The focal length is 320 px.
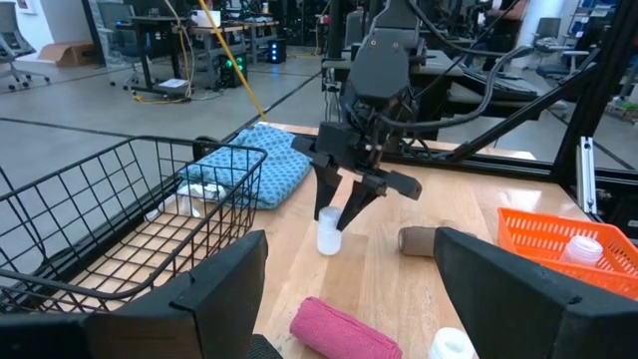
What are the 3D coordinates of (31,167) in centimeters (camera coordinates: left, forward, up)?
(228.4, 251.5, 12.7)

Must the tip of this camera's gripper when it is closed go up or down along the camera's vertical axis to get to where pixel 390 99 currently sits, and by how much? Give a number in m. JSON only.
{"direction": "up", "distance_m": 0.106}

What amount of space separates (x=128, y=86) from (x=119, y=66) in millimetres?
1497

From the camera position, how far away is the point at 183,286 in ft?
0.219

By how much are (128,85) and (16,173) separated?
256.9cm

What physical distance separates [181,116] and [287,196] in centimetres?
354.9

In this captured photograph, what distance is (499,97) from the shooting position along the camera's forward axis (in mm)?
1108

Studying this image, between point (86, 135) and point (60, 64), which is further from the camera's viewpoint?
point (60, 64)

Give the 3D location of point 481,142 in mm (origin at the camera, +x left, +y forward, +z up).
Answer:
(-362, 725, 93)

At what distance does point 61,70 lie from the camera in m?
5.319

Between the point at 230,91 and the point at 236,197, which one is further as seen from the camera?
the point at 230,91

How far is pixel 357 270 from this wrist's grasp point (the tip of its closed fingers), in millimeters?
343

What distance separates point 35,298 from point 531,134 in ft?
12.268

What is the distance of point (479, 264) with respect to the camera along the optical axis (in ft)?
0.266

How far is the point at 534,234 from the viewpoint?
0.470 meters

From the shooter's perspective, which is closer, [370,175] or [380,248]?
[370,175]

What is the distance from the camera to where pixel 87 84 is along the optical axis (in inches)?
188.31

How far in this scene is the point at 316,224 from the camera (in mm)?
524

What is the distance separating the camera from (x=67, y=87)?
14.967ft

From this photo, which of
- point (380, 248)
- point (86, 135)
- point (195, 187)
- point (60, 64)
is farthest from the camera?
point (60, 64)

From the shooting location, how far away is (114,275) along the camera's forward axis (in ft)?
1.325

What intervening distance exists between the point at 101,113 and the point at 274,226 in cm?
404.8

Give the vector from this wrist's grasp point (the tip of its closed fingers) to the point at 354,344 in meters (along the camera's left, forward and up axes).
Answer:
(-0.021, 0.193, -0.133)

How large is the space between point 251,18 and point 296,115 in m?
2.280

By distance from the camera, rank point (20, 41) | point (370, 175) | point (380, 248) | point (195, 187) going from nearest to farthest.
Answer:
point (370, 175) → point (380, 248) → point (195, 187) → point (20, 41)

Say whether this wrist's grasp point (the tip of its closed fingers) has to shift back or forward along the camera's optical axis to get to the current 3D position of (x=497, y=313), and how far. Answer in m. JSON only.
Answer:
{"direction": "back", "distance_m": 0.035}

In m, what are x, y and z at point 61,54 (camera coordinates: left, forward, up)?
(4.261, 5.231, 2.109)
